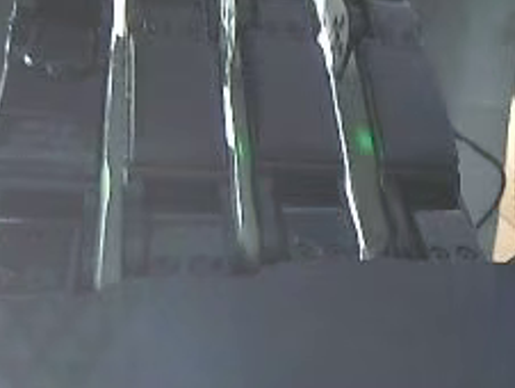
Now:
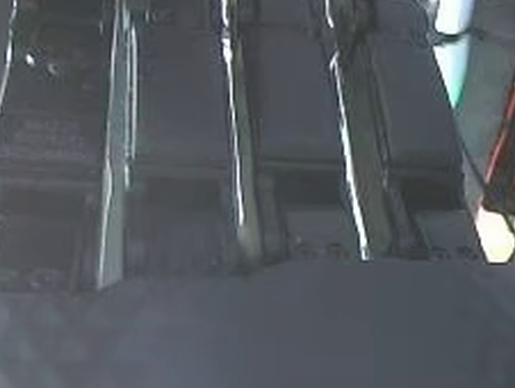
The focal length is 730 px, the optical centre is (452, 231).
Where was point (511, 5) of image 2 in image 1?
out of view
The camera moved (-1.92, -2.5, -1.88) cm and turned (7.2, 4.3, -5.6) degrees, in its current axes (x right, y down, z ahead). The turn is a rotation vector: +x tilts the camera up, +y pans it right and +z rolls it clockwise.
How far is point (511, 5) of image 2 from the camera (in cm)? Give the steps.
Match in image 1: out of view, so can't triangulate
Depth ≈ 107.1 cm
